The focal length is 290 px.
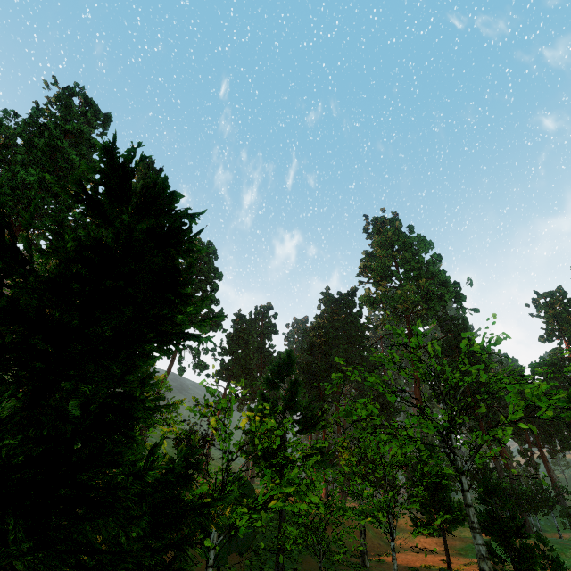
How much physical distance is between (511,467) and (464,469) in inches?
2632

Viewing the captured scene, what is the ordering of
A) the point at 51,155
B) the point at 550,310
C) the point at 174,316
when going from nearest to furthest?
the point at 174,316
the point at 51,155
the point at 550,310

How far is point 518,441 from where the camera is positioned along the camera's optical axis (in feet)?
208

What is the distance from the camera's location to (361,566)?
70.7 feet

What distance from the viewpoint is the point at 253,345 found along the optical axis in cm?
4678

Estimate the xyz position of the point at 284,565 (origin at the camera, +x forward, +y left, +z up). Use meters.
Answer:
(17.70, 0.08, -17.34)

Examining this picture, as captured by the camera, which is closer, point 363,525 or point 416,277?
point 363,525

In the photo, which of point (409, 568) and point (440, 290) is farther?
point (440, 290)

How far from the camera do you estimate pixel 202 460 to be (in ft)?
13.3

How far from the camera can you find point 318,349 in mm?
44938

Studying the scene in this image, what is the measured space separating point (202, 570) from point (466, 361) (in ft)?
64.4

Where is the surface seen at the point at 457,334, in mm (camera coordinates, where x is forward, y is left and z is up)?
(48594, -29232, -8276)

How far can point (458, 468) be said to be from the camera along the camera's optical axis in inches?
550

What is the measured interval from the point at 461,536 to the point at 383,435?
27528mm

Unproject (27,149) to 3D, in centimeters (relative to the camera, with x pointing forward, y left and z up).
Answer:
(2638, 2386, 1257)

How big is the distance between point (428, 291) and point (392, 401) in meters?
36.6

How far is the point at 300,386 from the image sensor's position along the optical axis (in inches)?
914

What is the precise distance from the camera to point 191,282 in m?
2.94

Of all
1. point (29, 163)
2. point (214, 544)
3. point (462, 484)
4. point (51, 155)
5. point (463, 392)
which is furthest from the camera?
point (463, 392)

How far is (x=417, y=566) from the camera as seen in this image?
75.4 ft

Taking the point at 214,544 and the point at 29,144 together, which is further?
the point at 29,144

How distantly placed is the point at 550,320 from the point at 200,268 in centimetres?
6165

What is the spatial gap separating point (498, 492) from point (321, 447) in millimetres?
10463
